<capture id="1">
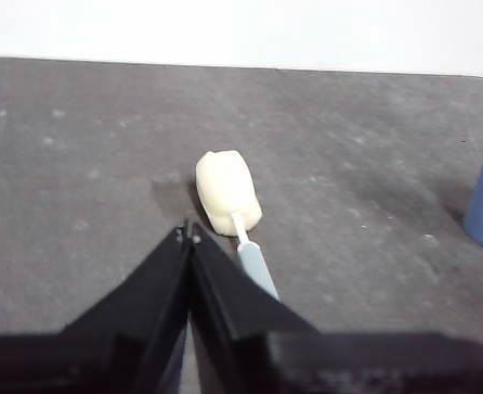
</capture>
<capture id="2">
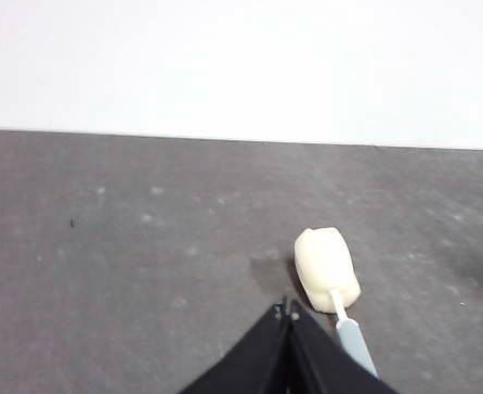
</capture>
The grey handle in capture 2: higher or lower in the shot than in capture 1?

lower

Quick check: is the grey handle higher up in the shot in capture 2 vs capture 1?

no

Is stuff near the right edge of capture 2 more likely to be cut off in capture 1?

no

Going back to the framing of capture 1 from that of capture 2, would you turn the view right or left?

right

